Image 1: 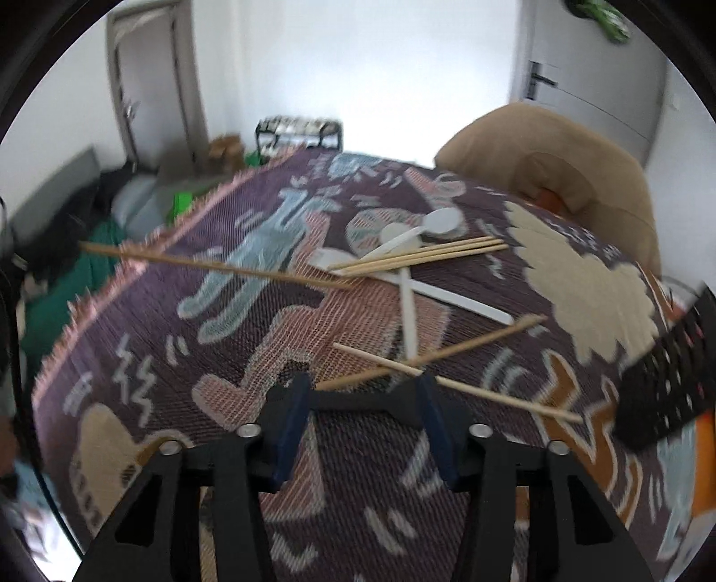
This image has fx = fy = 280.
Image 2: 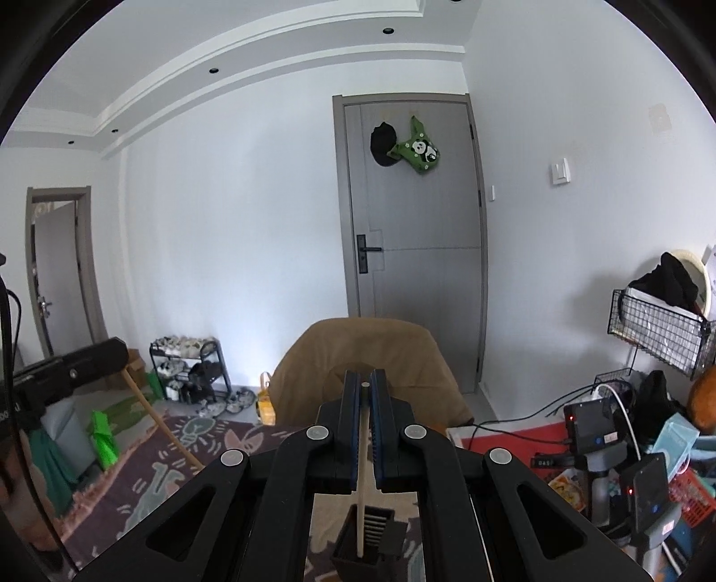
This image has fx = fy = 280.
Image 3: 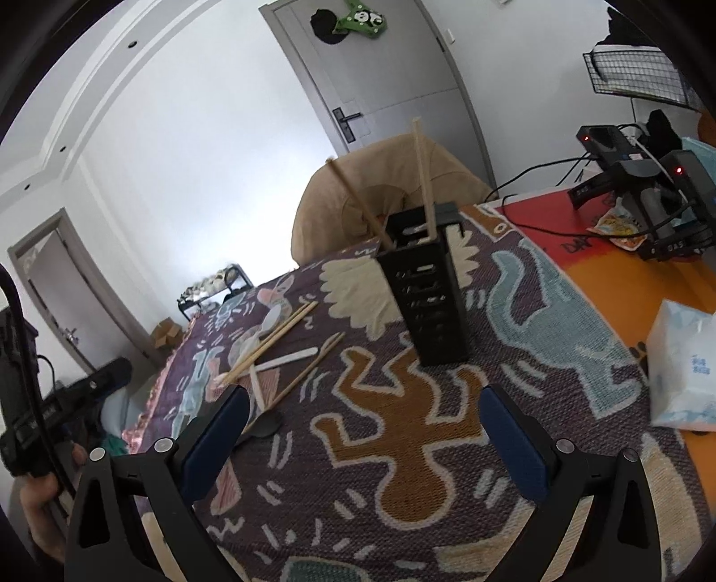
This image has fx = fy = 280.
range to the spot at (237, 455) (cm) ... 24.7
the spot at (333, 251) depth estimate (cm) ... 74.7
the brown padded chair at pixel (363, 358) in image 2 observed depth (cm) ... 72.5
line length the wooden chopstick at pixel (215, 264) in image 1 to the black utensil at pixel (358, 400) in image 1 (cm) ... 19.0
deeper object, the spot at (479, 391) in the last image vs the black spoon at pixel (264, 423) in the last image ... black spoon at pixel (264, 423) in the last image
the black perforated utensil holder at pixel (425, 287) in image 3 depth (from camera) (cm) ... 19.5
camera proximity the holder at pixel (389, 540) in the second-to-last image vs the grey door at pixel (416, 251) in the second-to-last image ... holder
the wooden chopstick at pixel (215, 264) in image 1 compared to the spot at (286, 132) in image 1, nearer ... wooden chopstick at pixel (215, 264) in image 1
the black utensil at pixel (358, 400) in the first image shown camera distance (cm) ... 16.3
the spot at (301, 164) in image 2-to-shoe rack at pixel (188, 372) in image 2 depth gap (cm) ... 28.7
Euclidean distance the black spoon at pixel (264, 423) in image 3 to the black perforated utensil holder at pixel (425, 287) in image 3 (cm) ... 22.2
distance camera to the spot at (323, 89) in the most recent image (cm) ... 121.4
